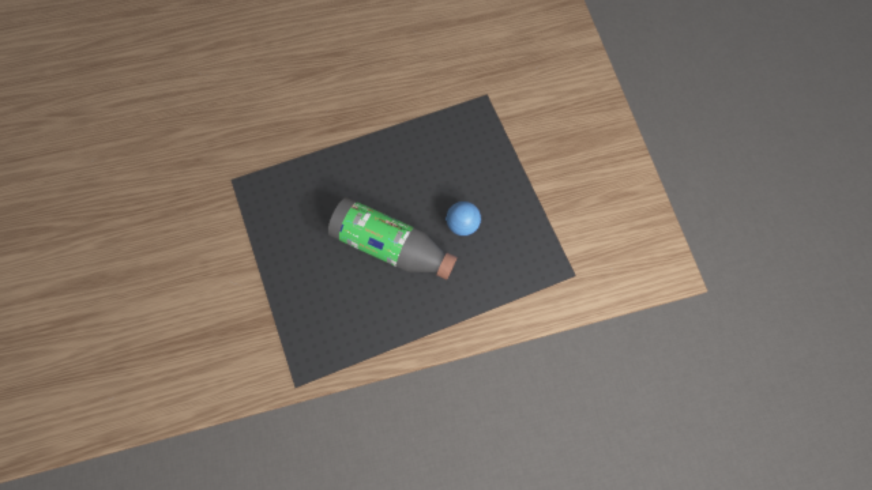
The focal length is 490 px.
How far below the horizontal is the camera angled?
73°.
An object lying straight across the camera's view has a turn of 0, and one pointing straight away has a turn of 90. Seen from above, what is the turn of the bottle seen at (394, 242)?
25°.
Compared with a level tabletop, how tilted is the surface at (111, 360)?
0°.
